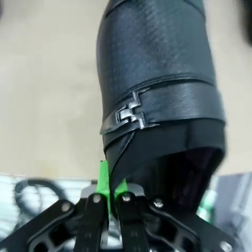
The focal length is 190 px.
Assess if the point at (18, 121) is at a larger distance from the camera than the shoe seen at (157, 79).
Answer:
yes
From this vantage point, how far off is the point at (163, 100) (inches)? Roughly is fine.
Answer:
It's roughly 4 in from the lens.
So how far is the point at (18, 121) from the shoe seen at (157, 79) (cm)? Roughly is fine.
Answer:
~32 cm
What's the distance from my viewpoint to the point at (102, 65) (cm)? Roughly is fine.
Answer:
That's 12 cm.
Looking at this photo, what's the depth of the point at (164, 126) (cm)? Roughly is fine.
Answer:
9 cm from the camera.
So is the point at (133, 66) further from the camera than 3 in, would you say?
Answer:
yes
